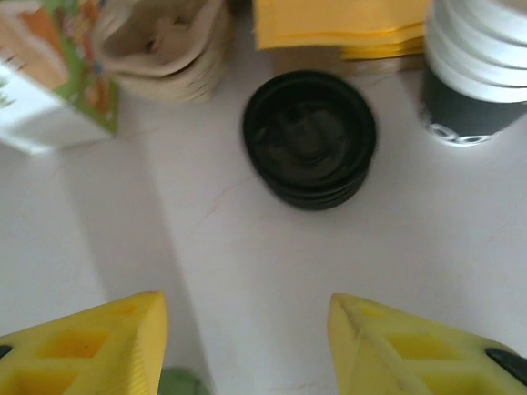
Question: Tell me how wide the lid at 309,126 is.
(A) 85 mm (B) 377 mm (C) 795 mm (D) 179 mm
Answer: A

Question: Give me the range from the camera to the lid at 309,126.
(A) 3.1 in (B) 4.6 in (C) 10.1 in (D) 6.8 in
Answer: C

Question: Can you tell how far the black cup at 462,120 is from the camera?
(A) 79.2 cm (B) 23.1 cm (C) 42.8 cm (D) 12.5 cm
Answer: B

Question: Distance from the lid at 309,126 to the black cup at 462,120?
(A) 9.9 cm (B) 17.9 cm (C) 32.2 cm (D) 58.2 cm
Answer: A

